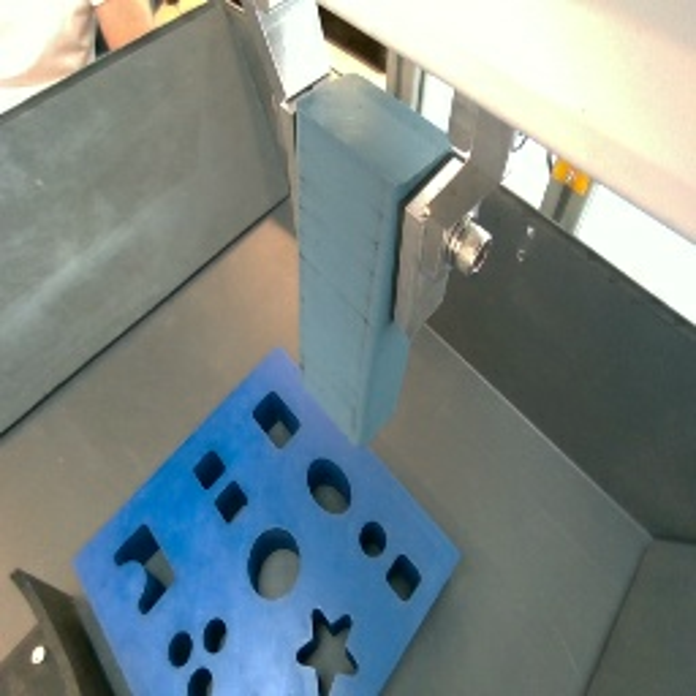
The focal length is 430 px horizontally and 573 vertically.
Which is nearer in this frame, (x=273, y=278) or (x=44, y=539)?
(x=44, y=539)

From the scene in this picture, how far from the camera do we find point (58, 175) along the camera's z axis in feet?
1.53

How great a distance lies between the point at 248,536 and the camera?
1.153ft

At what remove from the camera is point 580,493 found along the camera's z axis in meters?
0.41

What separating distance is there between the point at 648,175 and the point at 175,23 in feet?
1.93

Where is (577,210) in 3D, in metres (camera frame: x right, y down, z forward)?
(0.230, -0.100, 0.408)

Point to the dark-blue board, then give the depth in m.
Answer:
(259, 545), 0.360 m

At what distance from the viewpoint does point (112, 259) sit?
1.621 feet

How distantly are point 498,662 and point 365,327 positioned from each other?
1.048 feet

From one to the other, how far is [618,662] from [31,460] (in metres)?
0.56

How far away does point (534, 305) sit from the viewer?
1.317 ft

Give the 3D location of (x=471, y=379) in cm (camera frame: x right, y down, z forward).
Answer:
(14.6, 2.6, 47.1)

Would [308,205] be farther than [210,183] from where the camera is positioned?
No

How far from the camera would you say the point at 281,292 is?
0.53 m

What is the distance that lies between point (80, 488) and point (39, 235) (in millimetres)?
213

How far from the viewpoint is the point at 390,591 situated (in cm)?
33.1

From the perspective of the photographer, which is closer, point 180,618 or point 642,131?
point 642,131

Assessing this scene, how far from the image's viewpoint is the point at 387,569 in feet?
1.11
